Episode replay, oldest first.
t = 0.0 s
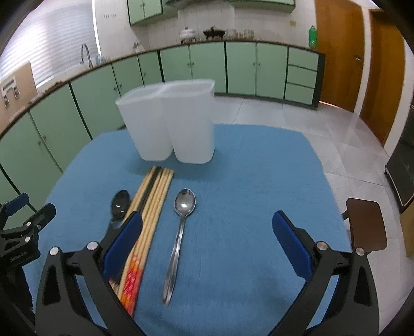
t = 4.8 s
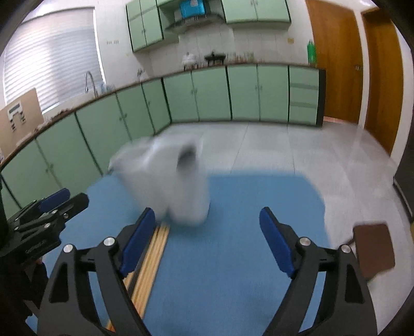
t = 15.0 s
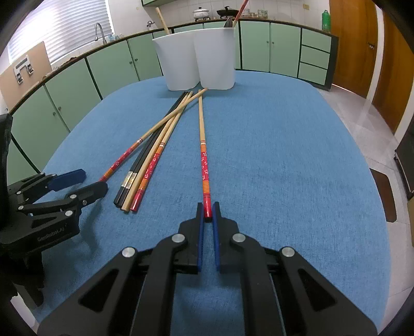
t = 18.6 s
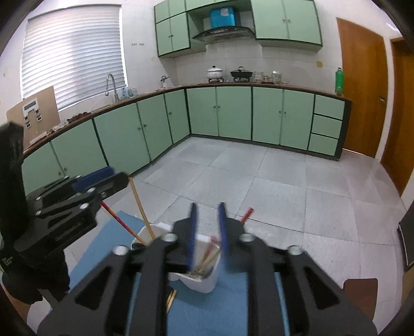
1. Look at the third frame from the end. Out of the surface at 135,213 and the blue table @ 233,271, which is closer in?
the blue table @ 233,271
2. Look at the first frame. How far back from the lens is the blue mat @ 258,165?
0.255 metres
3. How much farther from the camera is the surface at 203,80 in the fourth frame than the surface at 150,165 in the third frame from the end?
2.127 metres
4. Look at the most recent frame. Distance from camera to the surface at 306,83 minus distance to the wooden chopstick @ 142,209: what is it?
1.326 metres
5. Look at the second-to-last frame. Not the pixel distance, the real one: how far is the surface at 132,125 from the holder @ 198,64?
0.160 metres
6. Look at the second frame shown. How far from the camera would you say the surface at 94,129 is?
1.153 metres
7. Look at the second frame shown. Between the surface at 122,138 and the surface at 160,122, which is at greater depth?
the surface at 160,122
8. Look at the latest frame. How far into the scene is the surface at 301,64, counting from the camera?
1.493 metres
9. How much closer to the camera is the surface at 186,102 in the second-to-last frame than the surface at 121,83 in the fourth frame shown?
1.403 metres
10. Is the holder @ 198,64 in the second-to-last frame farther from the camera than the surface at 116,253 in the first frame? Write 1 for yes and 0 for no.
1
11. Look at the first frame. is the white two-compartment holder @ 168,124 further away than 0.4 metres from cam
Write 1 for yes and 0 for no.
0
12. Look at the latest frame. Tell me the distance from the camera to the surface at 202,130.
2.227 metres
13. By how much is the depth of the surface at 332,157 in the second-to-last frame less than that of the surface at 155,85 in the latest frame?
1.979 metres
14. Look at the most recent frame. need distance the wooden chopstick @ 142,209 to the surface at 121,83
2.086 metres
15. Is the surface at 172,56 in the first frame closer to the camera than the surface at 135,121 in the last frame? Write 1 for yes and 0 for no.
0
